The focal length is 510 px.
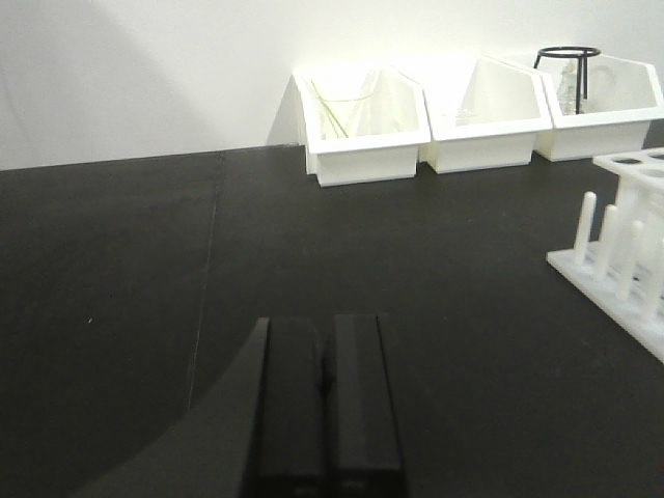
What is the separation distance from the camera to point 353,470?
0.235 feet

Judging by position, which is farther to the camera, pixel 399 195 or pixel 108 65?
pixel 108 65

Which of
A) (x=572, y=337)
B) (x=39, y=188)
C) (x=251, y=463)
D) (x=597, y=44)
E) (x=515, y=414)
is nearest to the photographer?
(x=251, y=463)

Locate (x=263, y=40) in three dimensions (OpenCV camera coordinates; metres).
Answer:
(-0.088, -0.288, 0.794)

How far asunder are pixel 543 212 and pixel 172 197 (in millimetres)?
459

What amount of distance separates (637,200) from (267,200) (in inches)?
15.87

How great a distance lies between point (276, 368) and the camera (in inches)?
3.75

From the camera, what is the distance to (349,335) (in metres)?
0.102

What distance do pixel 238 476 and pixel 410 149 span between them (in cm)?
63.1

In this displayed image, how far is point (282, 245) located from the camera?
0.545 m

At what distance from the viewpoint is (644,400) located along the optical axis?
327mm

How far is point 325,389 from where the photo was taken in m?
0.091

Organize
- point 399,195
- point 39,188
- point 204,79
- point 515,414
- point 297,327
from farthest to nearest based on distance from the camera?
point 204,79 → point 39,188 → point 399,195 → point 515,414 → point 297,327

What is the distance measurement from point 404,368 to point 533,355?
1.043 feet

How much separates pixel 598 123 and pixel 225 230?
1.618ft

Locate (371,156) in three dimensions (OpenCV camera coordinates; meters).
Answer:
(0.068, -0.092, 0.665)

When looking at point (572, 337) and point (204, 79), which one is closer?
point (572, 337)

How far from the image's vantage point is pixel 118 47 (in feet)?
2.537

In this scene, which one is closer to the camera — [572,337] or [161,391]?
[161,391]

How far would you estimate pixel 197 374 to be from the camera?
0.375m

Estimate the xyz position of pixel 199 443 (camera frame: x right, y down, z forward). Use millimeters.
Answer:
(-17, 30, 72)

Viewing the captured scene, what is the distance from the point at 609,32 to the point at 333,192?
1.890 ft

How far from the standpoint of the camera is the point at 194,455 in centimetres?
6.9
